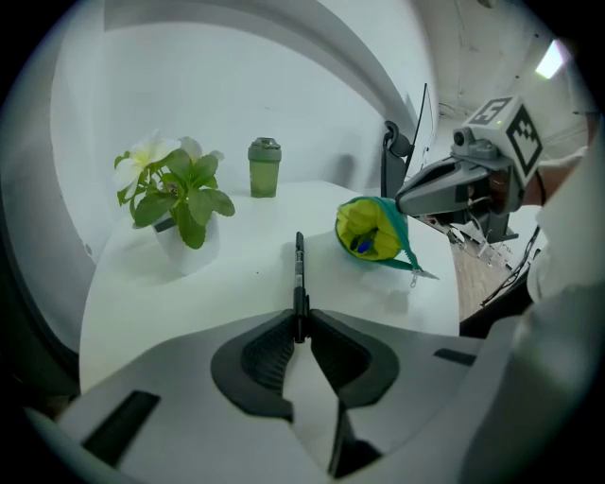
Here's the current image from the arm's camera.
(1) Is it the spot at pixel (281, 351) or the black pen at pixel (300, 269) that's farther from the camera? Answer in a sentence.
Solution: I'd go with the black pen at pixel (300, 269).
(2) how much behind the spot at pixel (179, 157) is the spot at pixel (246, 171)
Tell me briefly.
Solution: Estimated 16.6 in.
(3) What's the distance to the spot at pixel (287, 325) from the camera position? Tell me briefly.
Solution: Approximately 3.6 in.
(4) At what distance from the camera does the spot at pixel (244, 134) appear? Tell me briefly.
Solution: Roughly 16.5 in from the viewpoint.
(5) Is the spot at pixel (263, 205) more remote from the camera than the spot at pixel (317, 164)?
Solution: no
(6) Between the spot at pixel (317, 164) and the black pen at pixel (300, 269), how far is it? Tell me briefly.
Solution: Approximately 29.1 in.
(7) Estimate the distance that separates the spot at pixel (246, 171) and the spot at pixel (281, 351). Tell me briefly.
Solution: 22.6 in or so.
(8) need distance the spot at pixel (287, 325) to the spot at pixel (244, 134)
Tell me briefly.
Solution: About 22.6 in, straight-line.
